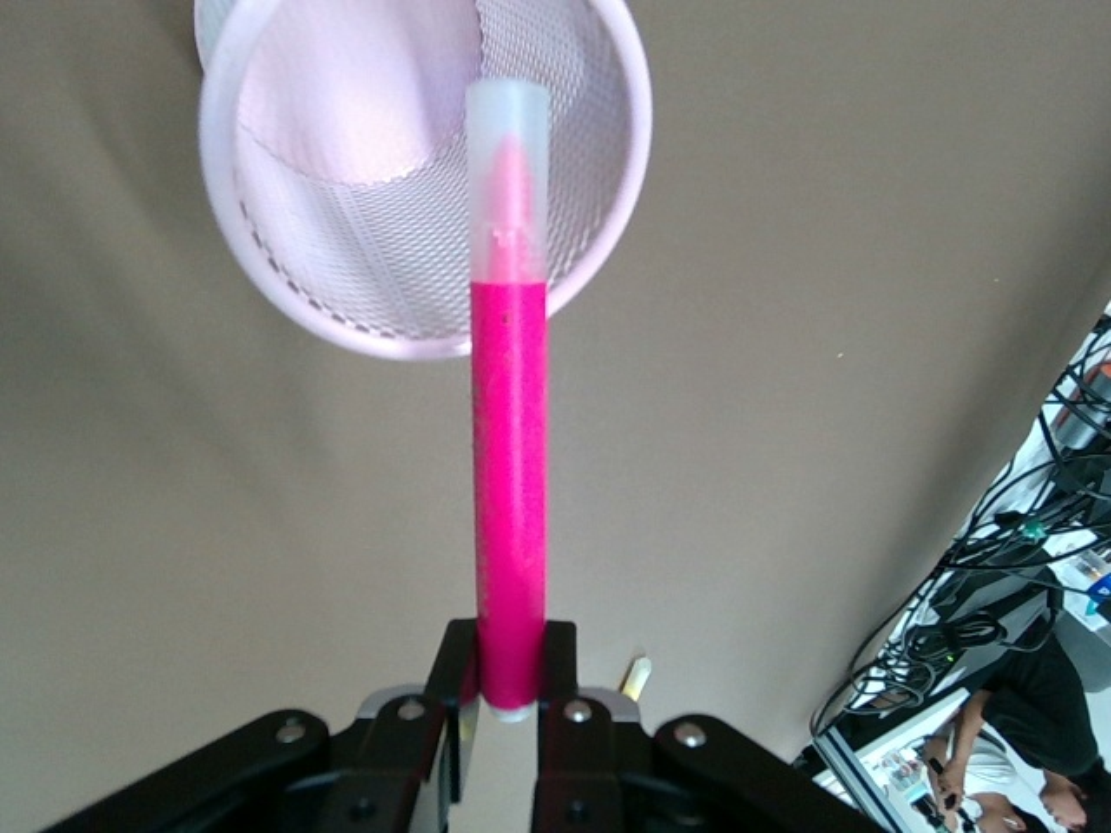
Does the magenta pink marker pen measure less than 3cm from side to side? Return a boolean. True
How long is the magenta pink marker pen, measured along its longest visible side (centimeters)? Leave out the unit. 13
